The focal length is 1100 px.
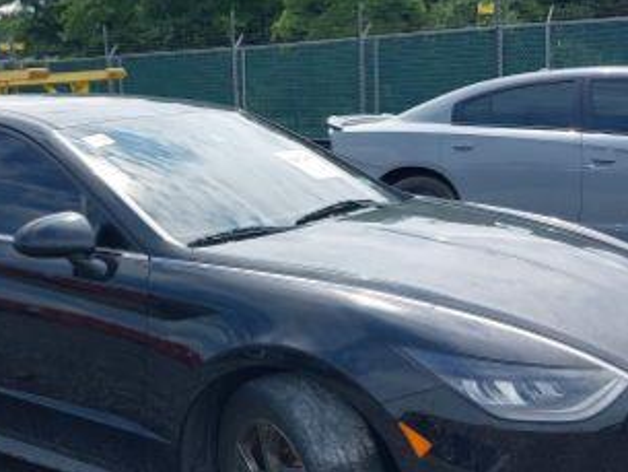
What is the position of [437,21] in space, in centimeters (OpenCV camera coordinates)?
(484, -847, 4530)

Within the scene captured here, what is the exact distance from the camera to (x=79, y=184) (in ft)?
12.6

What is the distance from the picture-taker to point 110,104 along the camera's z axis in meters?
4.55

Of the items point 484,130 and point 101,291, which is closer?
point 101,291

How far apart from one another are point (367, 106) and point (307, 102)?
1.21 meters

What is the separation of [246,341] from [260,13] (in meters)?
52.3

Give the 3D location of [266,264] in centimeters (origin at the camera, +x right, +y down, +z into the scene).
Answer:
(-15, 9, 349)

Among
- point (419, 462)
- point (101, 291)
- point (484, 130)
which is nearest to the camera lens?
point (419, 462)

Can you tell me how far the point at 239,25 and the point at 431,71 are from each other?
36551 mm

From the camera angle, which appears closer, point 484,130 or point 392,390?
point 392,390

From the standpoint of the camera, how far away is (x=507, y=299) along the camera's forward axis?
333 centimetres

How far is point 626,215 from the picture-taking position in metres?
7.69

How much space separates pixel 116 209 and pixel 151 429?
2.51 ft

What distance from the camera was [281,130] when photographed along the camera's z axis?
16.2 feet

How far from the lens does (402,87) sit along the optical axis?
17.9 meters

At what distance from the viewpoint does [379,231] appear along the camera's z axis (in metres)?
3.97

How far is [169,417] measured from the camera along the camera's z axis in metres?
3.46

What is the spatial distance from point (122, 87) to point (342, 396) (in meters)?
19.7

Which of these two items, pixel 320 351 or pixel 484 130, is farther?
pixel 484 130

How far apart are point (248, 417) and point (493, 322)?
781 millimetres

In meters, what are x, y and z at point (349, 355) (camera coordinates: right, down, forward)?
(0.10, 0.34, 3.12)

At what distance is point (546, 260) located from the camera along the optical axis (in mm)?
3770

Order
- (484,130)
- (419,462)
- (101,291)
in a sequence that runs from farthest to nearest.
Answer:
(484,130), (101,291), (419,462)
